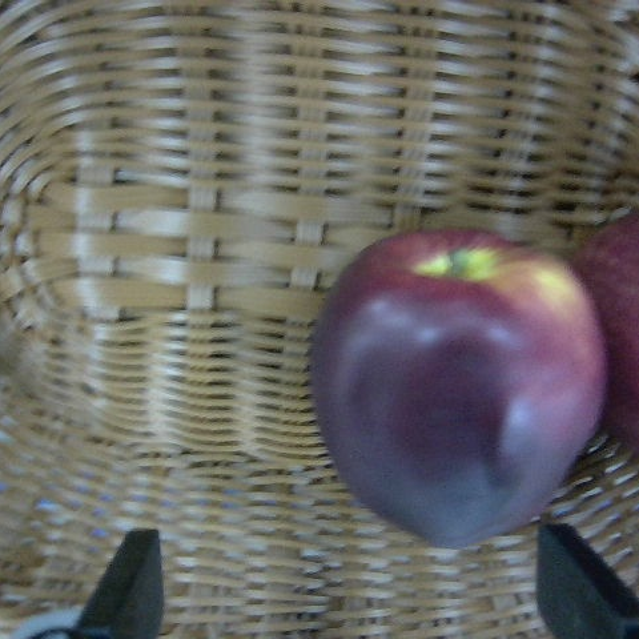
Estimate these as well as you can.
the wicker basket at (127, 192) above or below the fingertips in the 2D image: above
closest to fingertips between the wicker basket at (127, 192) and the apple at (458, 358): the apple
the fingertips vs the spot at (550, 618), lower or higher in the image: higher
